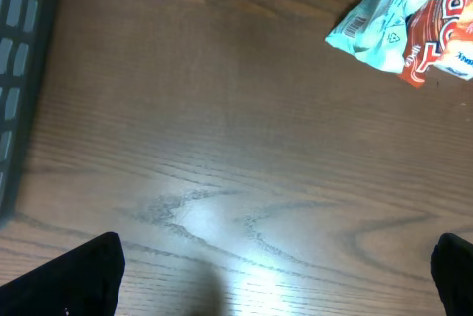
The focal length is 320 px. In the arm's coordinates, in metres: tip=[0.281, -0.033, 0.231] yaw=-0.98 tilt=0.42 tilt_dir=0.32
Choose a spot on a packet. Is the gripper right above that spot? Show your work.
Packet: at (464, 60)
Going straight down, the gripper lands at: (248, 157)
Offset right in the picture ≈ 0.209 m
Offset up in the picture ≈ 0.100 m
Picture right, in the arm's axes = (cos(yaw), sin(yaw)) = (cos(-0.98), sin(-0.98)) = (0.557, -0.830)
Picture up, in the arm's axes = (-sin(yaw), cos(yaw)) = (0.830, 0.557)
Move = offset right × picture right + offset up × picture up = 0.209 × (0.557, -0.830) + 0.100 × (0.830, 0.557) = (0.199, -0.118) m
Goal = tip + move = (0.281, -0.033) + (0.199, -0.118) = (0.480, -0.151) m
Length of the move = √(0.199² + (-0.118)²) = 0.231 m
Lined up (within 0.02 m)? 0.231 ≥ 0.02, so no
